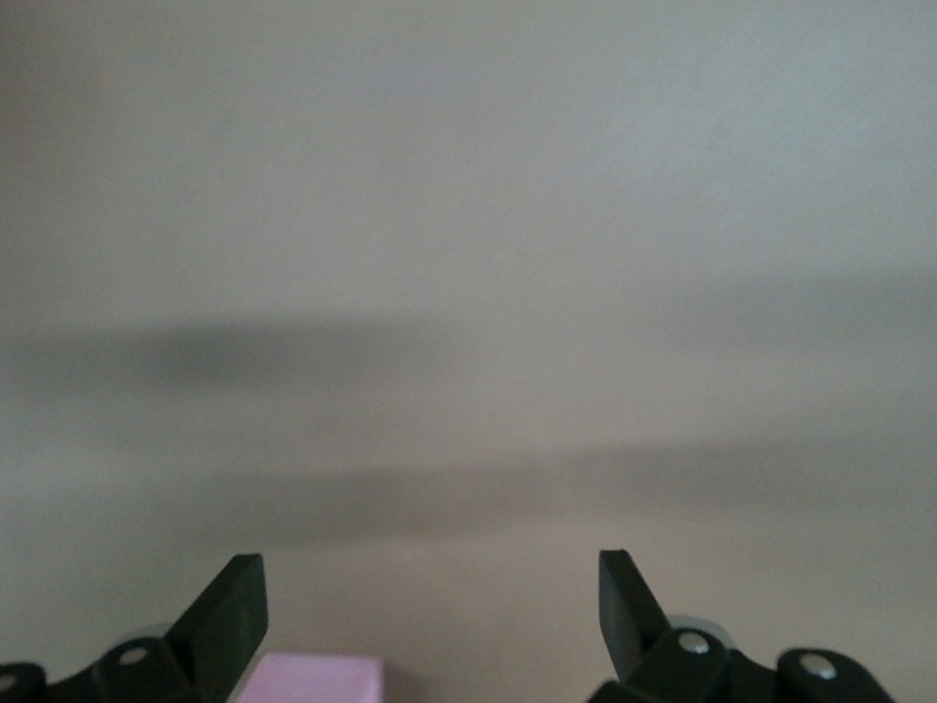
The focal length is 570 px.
The off-center distance of the pink block from the gripper centerline is 8.3cm left.
The up/down move of the end effector in its own frame that lines it up with the pink block is 11.8cm down.
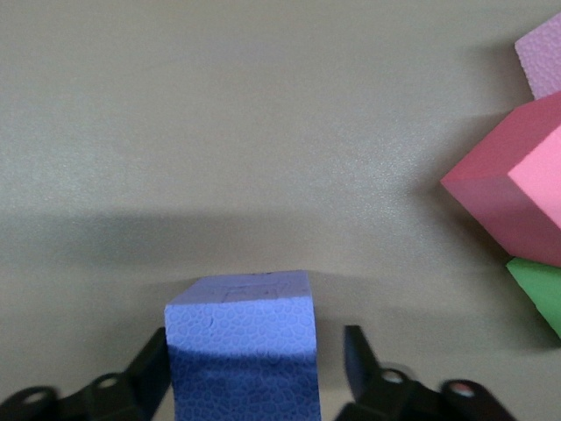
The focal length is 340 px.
The off-center distance of the light blue block located at <240, 331> from the gripper centerline is 0.6cm left.
The up/down move of the end effector in its own frame that lines it up with the light blue block located at <240, 331> is 1.8cm up.
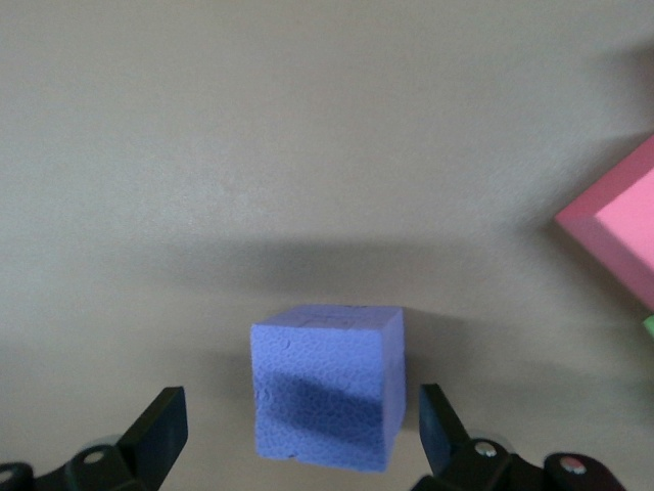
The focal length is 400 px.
The off-center distance of the light blue block located at <328, 362> from the gripper centerline is 1.0cm right.
The up/down move of the end effector in its own frame that lines it up with the pink block located at <609, 219> is 7.2cm up.
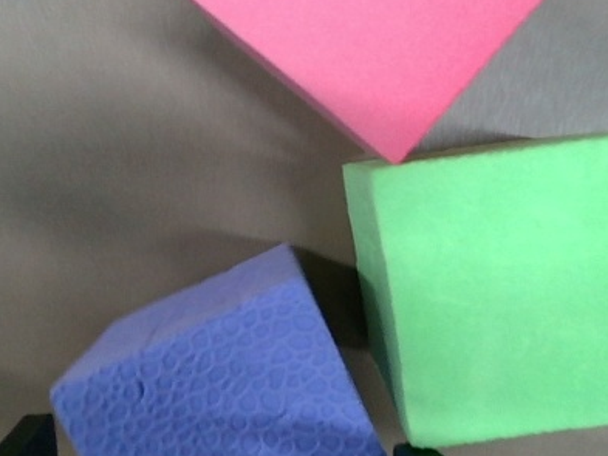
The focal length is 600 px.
The off-center distance of the green cube from the gripper centerline is 5.7cm right.
The up/down move of the end effector in its own frame that lines it up with the green cube is 5.3cm up.
